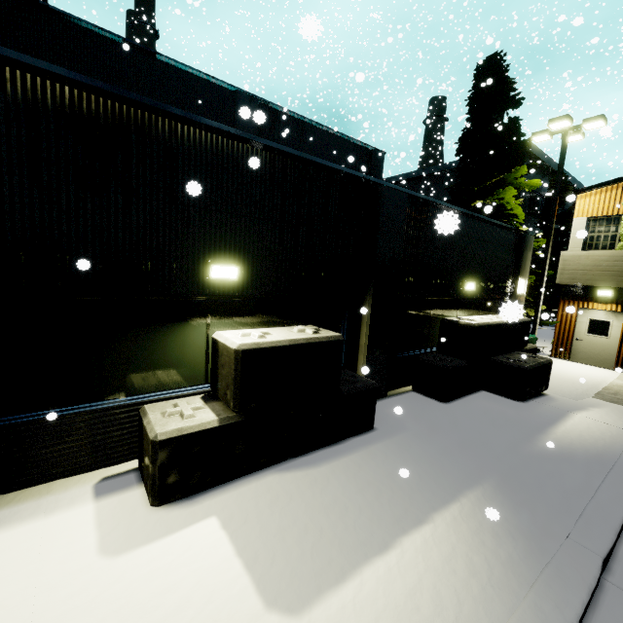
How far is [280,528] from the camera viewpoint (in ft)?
11.9

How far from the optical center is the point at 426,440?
19.1 ft

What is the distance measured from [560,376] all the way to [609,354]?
14.0ft

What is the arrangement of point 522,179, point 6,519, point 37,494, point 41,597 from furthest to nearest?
1. point 522,179
2. point 37,494
3. point 6,519
4. point 41,597

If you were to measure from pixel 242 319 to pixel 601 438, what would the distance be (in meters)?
7.64

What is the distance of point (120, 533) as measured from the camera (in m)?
3.39

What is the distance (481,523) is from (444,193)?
3765cm

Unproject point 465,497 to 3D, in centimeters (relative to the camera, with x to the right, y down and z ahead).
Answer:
(215, 260, 434)

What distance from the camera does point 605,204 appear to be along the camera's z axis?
43.6 ft

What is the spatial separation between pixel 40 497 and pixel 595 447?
29.9 feet

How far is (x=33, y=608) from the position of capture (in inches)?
104

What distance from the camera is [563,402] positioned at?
8547 mm

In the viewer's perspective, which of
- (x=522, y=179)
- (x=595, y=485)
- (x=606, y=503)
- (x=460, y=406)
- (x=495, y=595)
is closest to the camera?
(x=495, y=595)

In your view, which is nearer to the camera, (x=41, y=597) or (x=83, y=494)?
(x=41, y=597)

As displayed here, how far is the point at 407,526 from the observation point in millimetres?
3777

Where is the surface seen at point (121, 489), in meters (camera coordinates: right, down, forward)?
(-2.48, 2.32, 4.06)

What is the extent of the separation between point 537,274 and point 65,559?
726 inches

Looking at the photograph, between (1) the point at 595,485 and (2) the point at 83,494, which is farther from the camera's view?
(1) the point at 595,485

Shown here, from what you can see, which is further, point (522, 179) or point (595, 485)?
point (522, 179)

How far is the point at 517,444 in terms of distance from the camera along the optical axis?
593 cm

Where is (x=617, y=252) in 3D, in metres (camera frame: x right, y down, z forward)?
(12.68, -2.44, 12.90)

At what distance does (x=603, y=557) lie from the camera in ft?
11.6

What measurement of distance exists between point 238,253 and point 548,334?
959 inches
